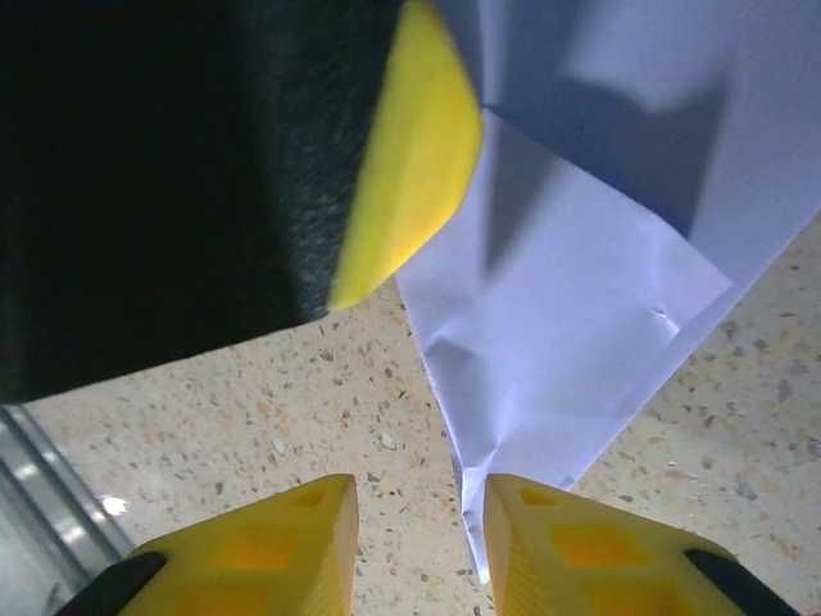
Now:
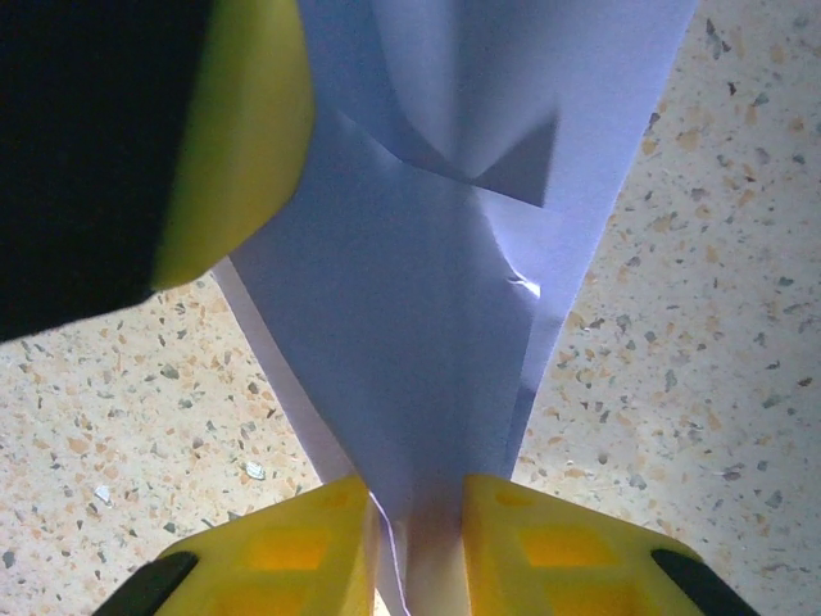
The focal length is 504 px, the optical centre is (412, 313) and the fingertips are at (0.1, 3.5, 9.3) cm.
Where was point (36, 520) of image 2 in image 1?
[236, 462]
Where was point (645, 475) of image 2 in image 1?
[756, 486]
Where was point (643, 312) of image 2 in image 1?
[752, 319]
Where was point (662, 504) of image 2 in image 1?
[776, 519]
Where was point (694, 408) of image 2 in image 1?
[813, 422]
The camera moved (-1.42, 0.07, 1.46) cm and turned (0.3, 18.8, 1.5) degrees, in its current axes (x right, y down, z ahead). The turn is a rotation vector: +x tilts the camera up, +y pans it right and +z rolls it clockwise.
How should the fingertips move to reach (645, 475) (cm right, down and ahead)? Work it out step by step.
Same point in image 1: (756, 486)
Lens distortion: small
Without the rotation = (756, 486) rotated by (-0.3, -18.8, -1.5) degrees = (556, 458)
Shift in x = 556 - 645 = -89 px
Pixels from centre = 556 - 412 = 144 px
Depth = (focal length × move right - pixels from centre × move ahead) / shift = (504 × (-1.42) - 144 × 1.46) / (-89) = (-715.68 - 210.24) / (-89) = -925.92 / (-89) = 10.4 cm
Right of the camera = (x - centre x) × depth / focal length = (645 - 412) × 10.4 / 504 = 4.8 cm
Down from the camera = (y - centre y) × depth / focal length = (475 - 313) × 10.4 / 504 = 3.3 cm
From the fingertips = (right, down, depth) - fingertips = (4.8, 3.3, 10.4) - (0.1, 3.5, 9.3) = (4.7, -0.2, 1.1) cm
Between the fingers? maybe
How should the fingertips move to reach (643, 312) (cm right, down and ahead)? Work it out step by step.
Same point in image 1: (752, 319)
Lens distortion: small
Without the rotation = (752, 319) rotated by (-0.3, -18.8, -1.5) degrees = (549, 315)
Shift in x = 549 - 643 = -94 px
Pixels from centre = 549 - 412 = 137 px
Depth = (focal length × move right - pixels from centre × move ahead) / shift = (504 × (-1.42) - 137 × 1.46) / (-94) = (-715.68 - 200.02) / (-94) = -915.7 / (-94) = 9.7 cm
Right of the camera = (x - centre x) × depth / focal length = (643 - 412) × 9.7 / 504 = 4.4 cm
Down from the camera = (y - centre y) × depth / focal length = (312 - 313) × 9.7 / 504 = 0.0 cm
From the fingertips = (right, down, depth) - fingertips = (4.4, 0.0, 9.7) - (0.1, 3.5, 9.3) = (4.3, -3.5, 0.4) cm
Between the fingers? no
